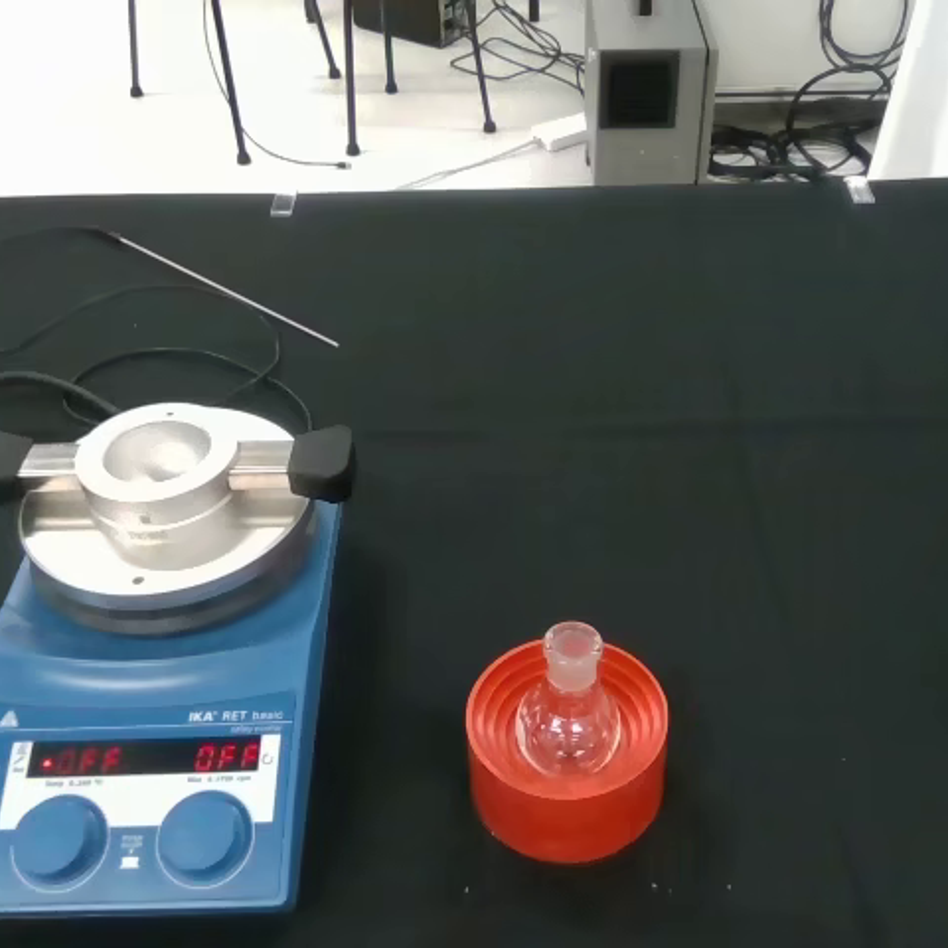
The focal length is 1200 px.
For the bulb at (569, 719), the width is 4.1 cm.
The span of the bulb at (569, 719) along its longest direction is 7.1 cm.
